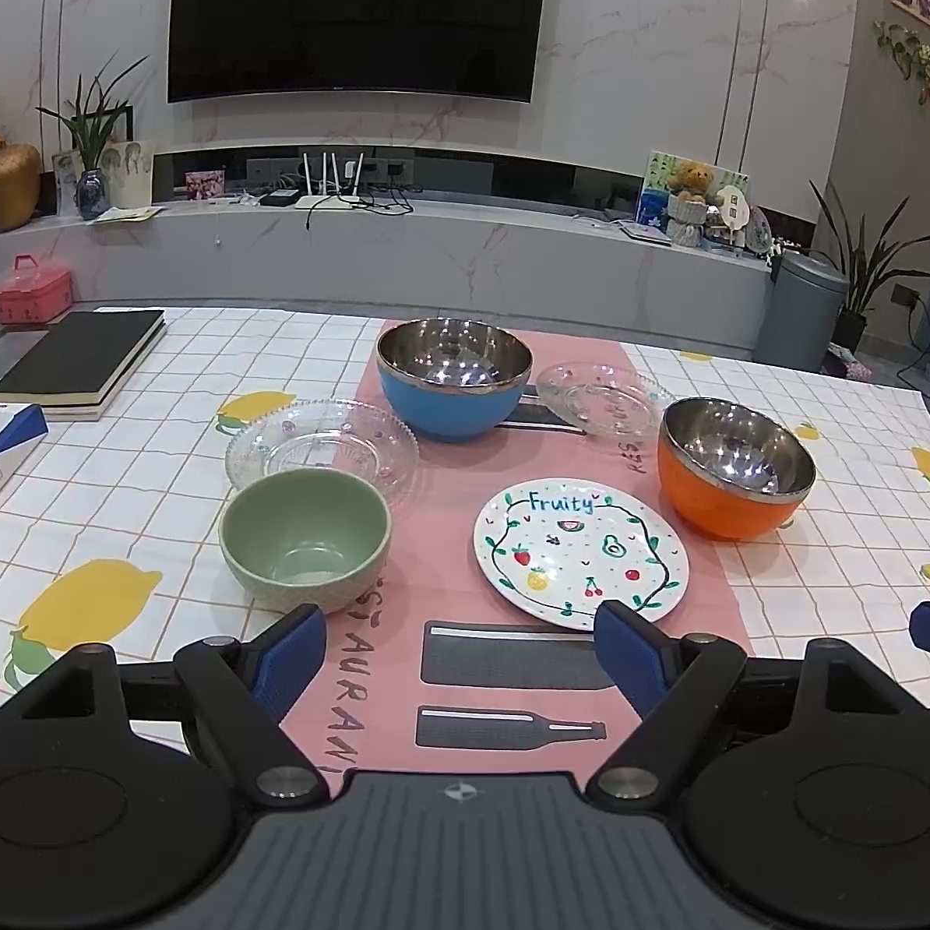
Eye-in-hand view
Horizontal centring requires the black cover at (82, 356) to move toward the right.
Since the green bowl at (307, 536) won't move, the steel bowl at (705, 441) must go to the left in the image to meet it.
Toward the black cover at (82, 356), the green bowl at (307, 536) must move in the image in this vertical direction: up.
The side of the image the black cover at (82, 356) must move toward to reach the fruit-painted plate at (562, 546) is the right.
